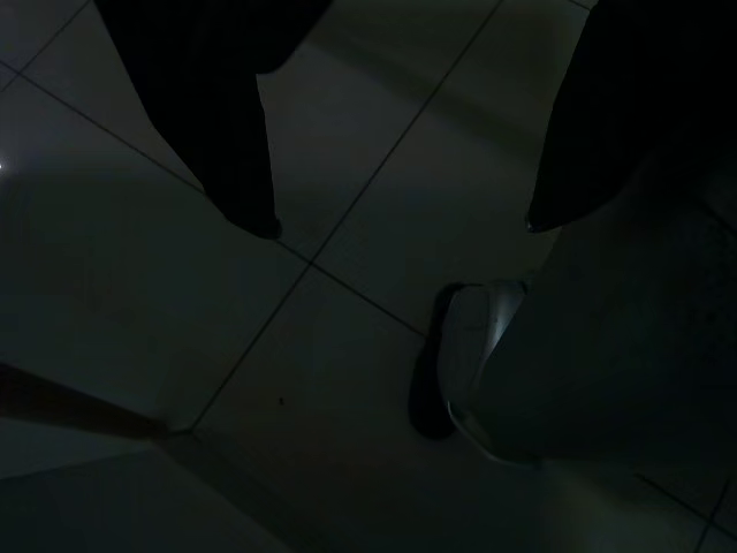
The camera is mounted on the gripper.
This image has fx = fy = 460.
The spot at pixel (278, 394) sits 57.6 cm from the camera.
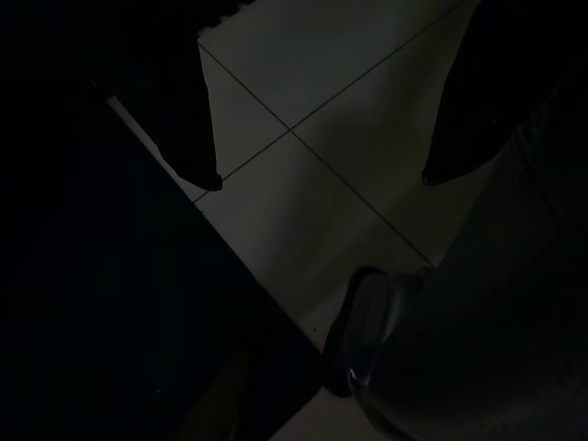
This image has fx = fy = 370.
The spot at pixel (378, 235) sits 61.8 cm from the camera.
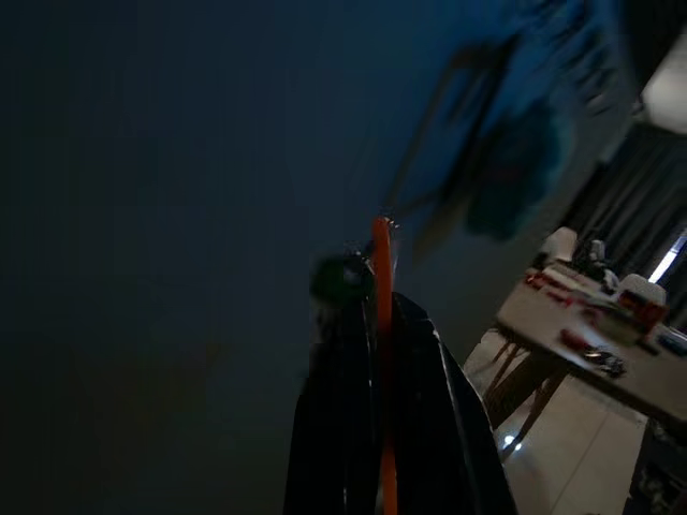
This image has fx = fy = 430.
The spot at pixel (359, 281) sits 11.9 cm from the camera.
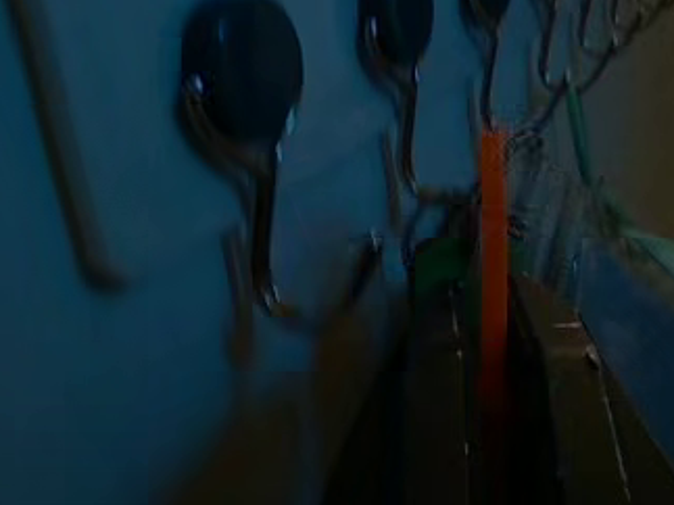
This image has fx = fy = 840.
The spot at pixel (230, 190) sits 10.4 cm from the camera.
